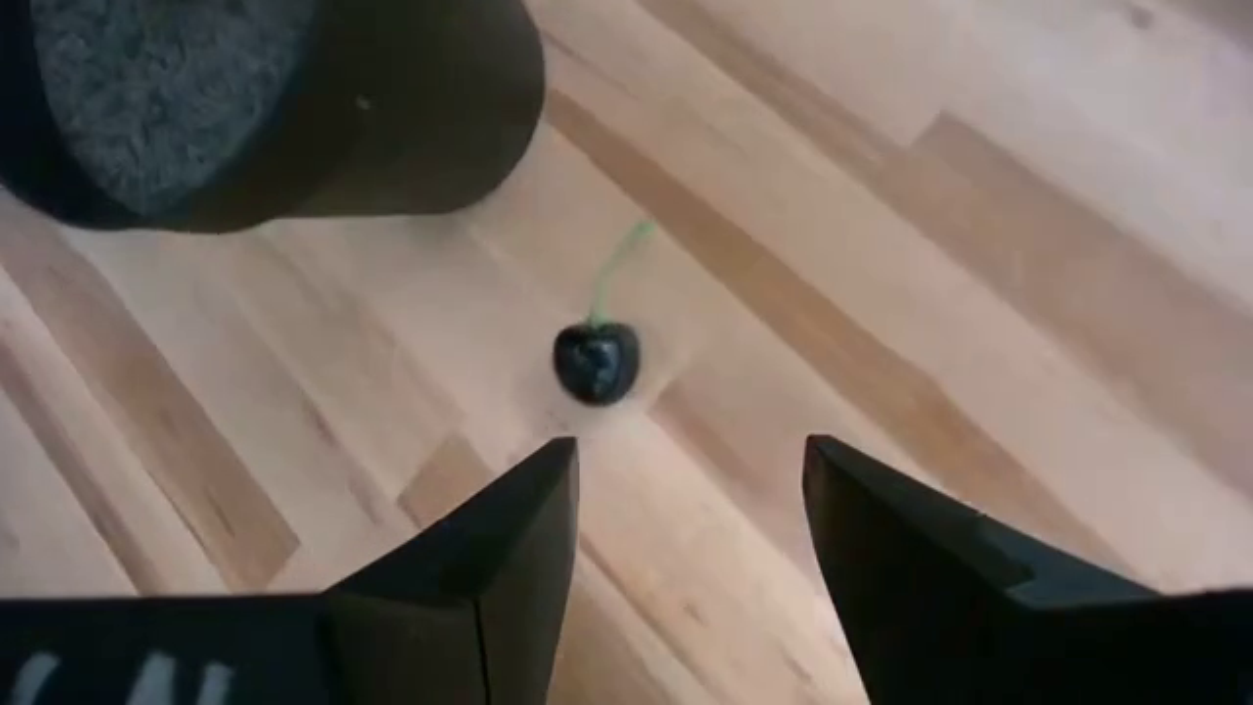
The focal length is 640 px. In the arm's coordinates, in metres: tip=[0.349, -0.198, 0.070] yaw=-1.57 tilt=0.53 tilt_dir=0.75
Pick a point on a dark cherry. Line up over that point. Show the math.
Dark cherry: at (598, 345)
Where the gripper would land: (774, 423)
Offset right in the picture: about -0.044 m
Offset up in the picture: about 0.022 m
Picture right, in the arm's axes = (cos(yaw), sin(yaw)) = (cos(-1.57), sin(-1.57)) = (0.001, -1.000)
Picture up, in the arm's axes = (-sin(yaw), cos(yaw)) = (1.000, 0.001)
Move = offset right * picture right + offset up * picture up = -0.044 * (0.001, -1.000) + 0.022 * (1.000, 0.001) = (0.022, 0.044) m
New position = tip + move = (0.349, -0.198) + (0.022, 0.044) = (0.371, -0.154) m
Length of the move = sqrt(0.022^2 + 0.044^2) = 0.049 m
Already lined up (within 0.02 m)? 0.049 >= 0.02, so no
